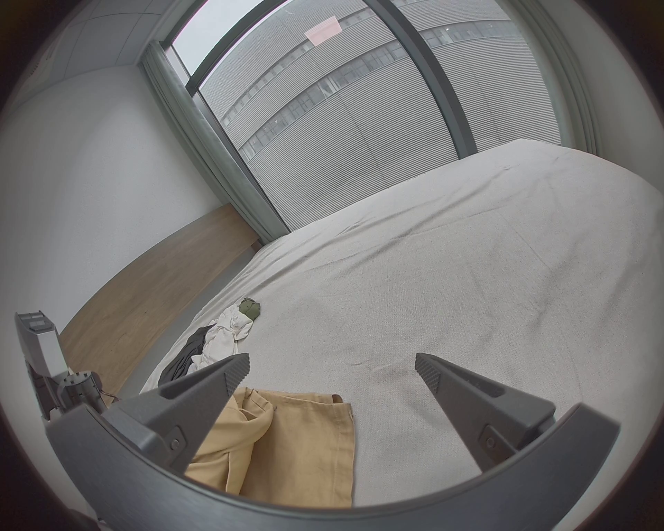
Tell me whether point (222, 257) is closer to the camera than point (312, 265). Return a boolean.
false
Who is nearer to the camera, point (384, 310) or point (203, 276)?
point (384, 310)
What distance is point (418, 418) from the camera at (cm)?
13.3 cm
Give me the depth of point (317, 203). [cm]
128.0 cm
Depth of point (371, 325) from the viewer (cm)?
26.9 cm
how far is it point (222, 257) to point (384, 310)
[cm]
120.0 cm
